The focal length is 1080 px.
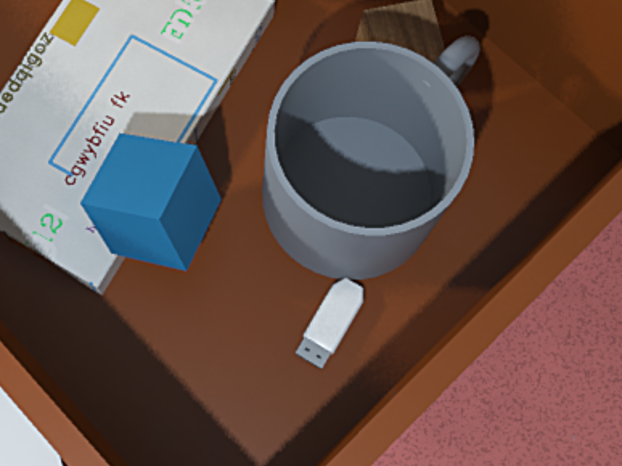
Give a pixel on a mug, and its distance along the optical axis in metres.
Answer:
[367, 155], 0.542 metres

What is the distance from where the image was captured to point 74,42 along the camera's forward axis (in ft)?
1.74

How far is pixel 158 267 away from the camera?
1.722ft

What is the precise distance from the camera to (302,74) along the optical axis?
1.517 feet

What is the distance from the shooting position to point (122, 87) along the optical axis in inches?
20.67

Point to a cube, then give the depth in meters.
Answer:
(151,200), 0.455 meters

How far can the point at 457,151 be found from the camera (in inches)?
18.71

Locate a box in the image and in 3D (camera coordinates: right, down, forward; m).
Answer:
(97, 94), at (-0.106, -0.069, 0.523)

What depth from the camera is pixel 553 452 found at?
1.706ft

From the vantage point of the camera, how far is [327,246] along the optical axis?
0.47 meters
